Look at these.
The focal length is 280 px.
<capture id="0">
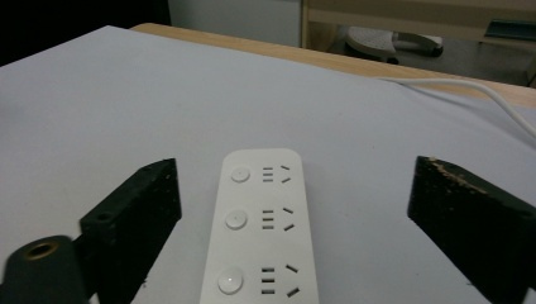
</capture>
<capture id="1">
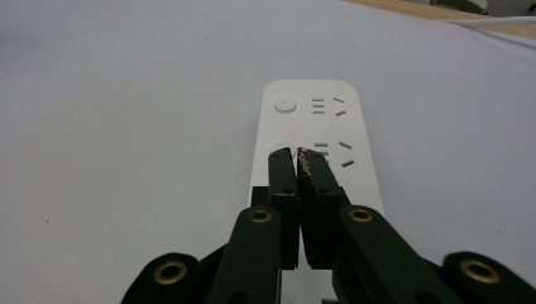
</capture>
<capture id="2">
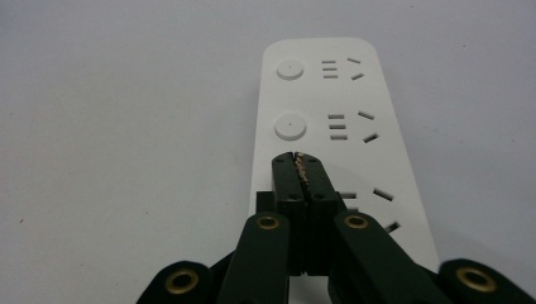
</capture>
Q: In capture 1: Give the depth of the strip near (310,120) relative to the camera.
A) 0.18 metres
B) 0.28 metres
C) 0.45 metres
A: A)
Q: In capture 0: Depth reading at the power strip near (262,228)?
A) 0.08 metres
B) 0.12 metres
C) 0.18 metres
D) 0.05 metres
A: C)
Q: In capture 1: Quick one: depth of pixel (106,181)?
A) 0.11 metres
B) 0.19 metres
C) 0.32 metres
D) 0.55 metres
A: B)
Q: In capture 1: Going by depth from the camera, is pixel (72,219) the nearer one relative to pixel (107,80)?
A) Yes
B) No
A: A)
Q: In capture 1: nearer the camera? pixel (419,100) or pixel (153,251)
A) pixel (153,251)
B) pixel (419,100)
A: A)
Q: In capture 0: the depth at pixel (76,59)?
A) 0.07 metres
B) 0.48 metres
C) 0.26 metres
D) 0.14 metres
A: B)
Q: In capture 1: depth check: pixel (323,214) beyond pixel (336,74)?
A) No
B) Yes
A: A)
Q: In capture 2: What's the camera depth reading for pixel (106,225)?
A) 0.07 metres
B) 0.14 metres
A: B)
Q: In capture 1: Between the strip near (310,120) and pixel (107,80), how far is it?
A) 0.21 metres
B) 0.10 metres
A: A)
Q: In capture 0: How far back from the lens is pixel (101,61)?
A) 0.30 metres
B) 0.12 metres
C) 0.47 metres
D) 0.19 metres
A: C)
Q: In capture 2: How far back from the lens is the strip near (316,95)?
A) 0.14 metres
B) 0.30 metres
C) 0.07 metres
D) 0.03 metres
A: A)
